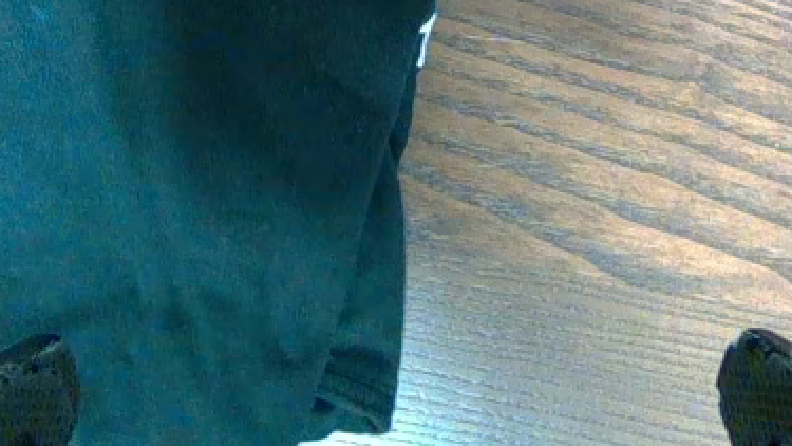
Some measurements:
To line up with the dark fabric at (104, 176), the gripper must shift left.
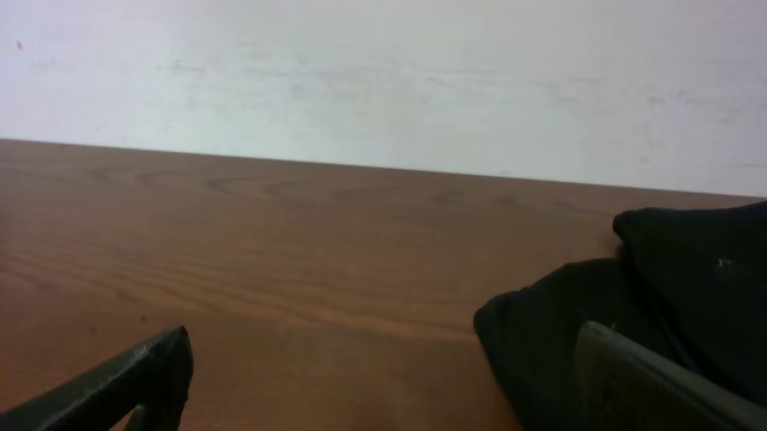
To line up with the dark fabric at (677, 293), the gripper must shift right.
